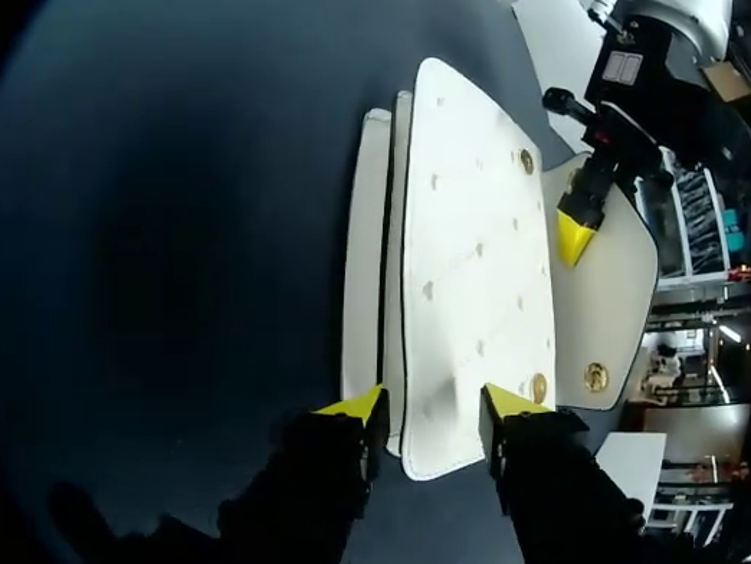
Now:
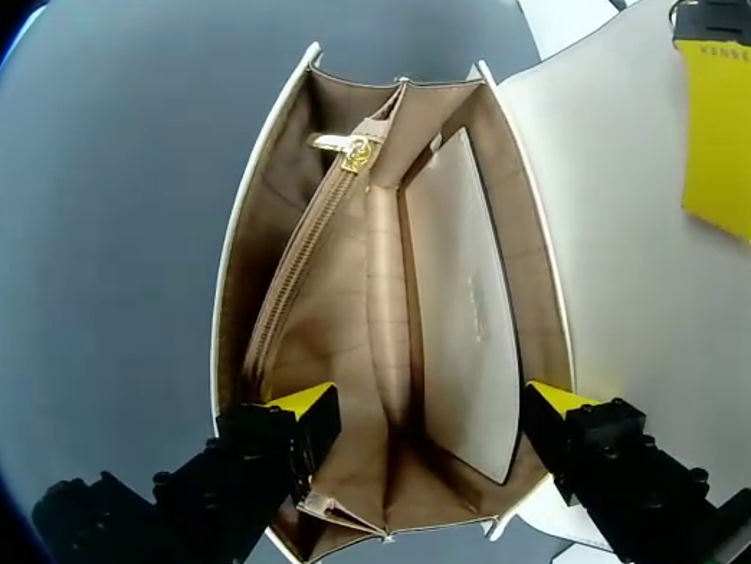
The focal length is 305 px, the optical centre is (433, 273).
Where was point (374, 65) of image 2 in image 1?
[434, 42]
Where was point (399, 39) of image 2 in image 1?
[446, 24]
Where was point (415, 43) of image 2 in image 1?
[457, 32]
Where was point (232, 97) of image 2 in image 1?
[325, 29]
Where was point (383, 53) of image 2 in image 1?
[438, 34]
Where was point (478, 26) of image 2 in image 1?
[492, 27]
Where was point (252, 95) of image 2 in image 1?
[344, 35]
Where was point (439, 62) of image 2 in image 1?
[474, 53]
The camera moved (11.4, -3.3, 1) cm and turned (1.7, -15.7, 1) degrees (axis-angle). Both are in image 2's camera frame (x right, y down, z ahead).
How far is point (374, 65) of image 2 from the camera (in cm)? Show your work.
Match in image 1: (434, 42)
Lens distortion: too large to triangulate
Depth: about 22.2 cm
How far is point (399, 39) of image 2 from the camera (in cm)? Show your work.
Match in image 1: (446, 24)
Lens distortion: too large to triangulate
Depth: about 24.0 cm
